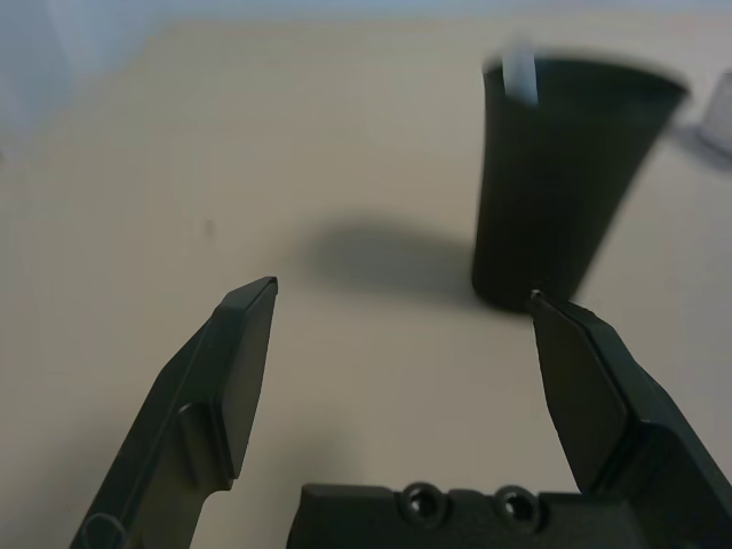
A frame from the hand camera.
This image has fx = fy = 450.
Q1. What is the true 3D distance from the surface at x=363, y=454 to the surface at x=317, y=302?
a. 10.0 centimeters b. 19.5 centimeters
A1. a

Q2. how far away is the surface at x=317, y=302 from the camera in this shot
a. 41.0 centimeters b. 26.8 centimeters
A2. b

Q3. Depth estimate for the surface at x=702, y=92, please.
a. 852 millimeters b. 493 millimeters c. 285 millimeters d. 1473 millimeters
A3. b

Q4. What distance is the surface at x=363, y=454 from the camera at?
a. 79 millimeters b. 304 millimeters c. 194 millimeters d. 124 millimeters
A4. c

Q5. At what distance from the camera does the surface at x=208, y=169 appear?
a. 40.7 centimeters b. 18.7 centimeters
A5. a

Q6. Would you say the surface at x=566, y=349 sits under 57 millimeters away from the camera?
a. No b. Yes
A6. a

